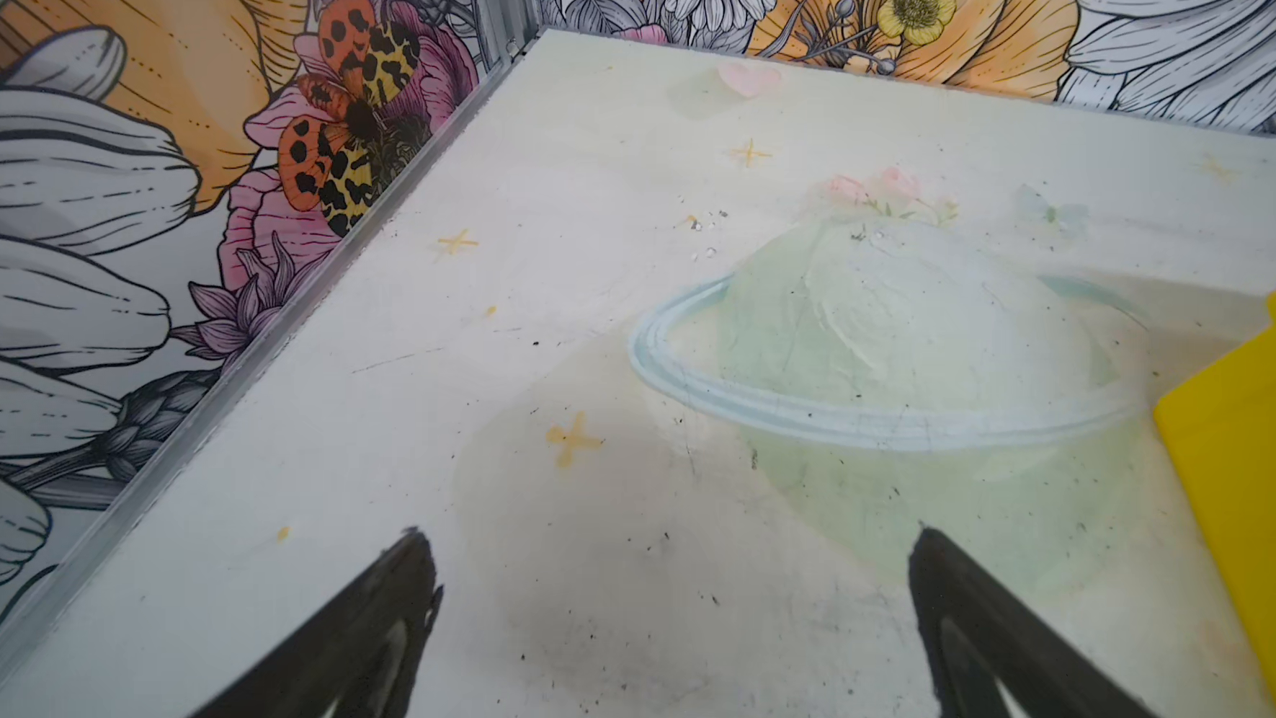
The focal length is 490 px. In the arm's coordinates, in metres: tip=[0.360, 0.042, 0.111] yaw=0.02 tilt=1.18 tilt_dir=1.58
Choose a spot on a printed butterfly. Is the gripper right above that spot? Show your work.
Printed butterfly: pixel (328, 152)
Where the gripper would land: (667, 644)
Gap right in the picture ~ -0.222 m
Gap up in the picture ~ 0.251 m
Picture right, in the arm's axes = (cos(yaw), sin(yaw)) = (cos(0.02), sin(0.02)) = (1.000, 0.020)
Picture up, in the arm's axes = (-sin(yaw), cos(yaw)) = (-0.020, 1.000)
Move = gap right * picture right + gap up * picture up = -0.222 * (1.000, 0.020) + 0.251 * (-0.020, 1.000) = (-0.227, 0.247) m
Target = tip + move = (0.360, 0.042) + (-0.227, 0.247) = (0.133, 0.289) m
Distance to move = sqrt((-0.227)**2 + 0.247**2) = 0.335 m
Lined up (within 0.02 m)? 0.335 >= 0.02, so no
